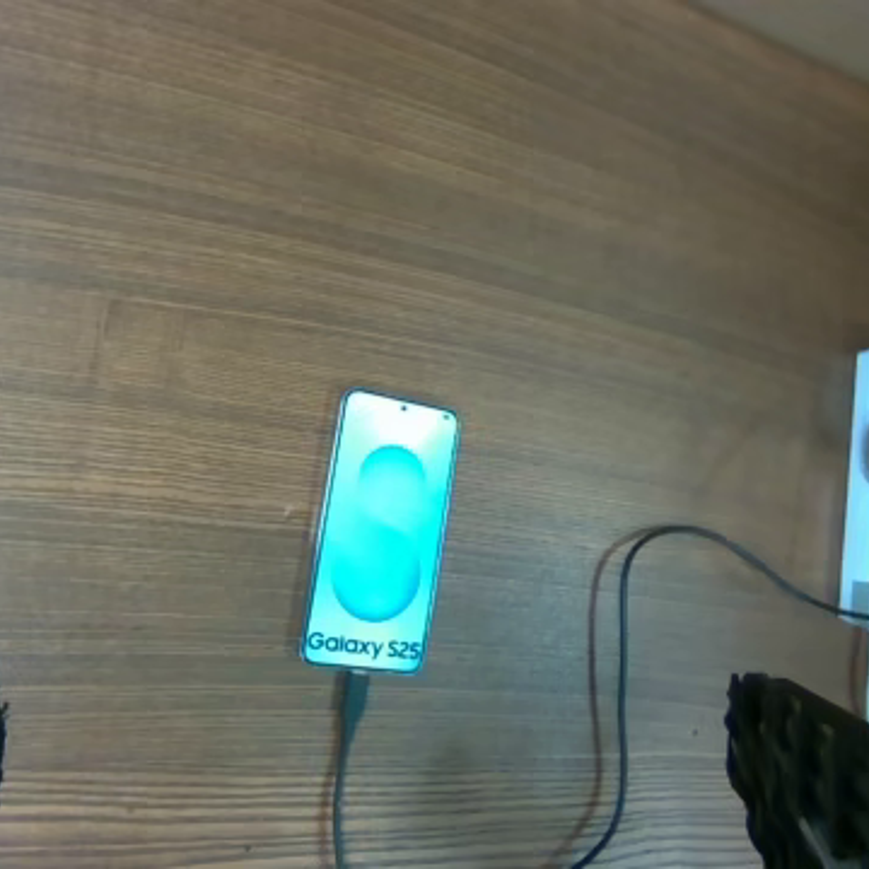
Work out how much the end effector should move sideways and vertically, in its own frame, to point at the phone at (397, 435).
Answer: 0.3 in to the right, 4.5 in down
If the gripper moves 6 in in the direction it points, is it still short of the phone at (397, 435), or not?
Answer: yes
